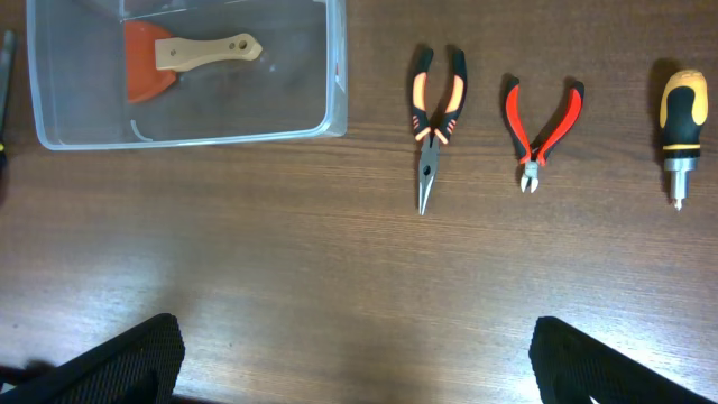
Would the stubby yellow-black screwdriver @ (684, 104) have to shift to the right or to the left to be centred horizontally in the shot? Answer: left
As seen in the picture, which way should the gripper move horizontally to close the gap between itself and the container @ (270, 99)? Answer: left
